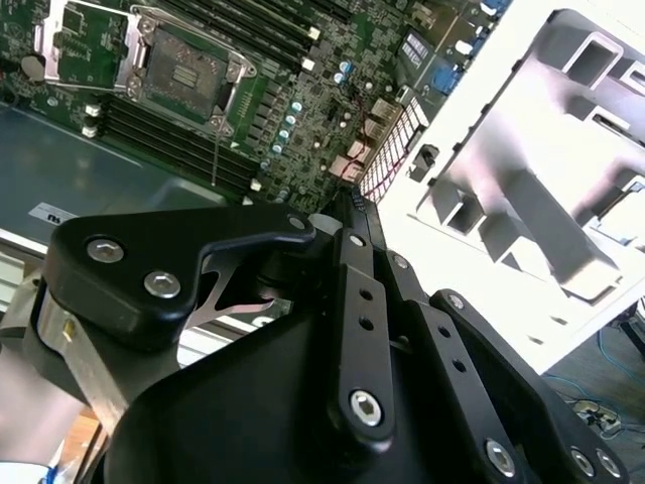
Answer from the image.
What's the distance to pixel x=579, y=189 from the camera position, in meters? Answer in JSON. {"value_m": 0.374}
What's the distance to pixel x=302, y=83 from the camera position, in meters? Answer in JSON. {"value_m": 0.321}
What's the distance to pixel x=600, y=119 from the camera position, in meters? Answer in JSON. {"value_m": 0.316}
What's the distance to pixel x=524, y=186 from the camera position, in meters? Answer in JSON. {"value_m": 0.361}
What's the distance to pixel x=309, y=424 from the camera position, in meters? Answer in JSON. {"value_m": 0.067}
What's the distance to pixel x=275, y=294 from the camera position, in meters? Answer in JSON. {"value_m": 0.115}
